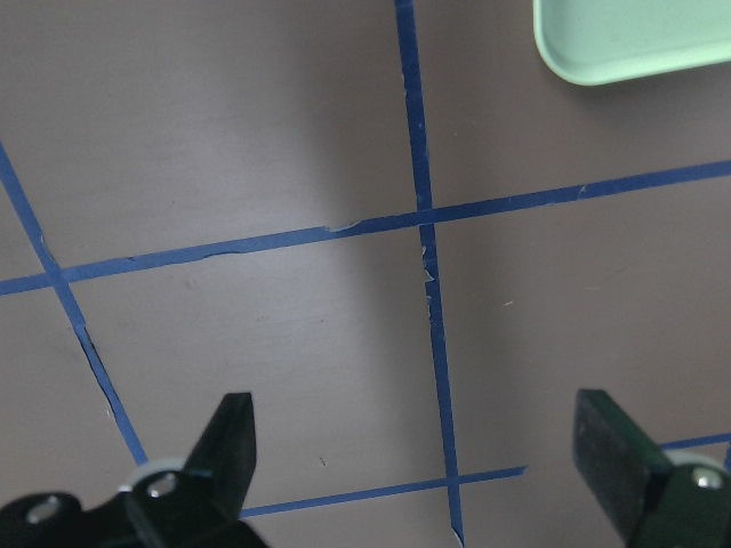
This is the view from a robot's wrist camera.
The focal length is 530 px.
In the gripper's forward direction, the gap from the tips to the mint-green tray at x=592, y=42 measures 17 centimetres.
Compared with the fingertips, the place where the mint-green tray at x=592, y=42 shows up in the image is higher.
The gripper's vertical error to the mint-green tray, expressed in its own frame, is 14 centimetres up.
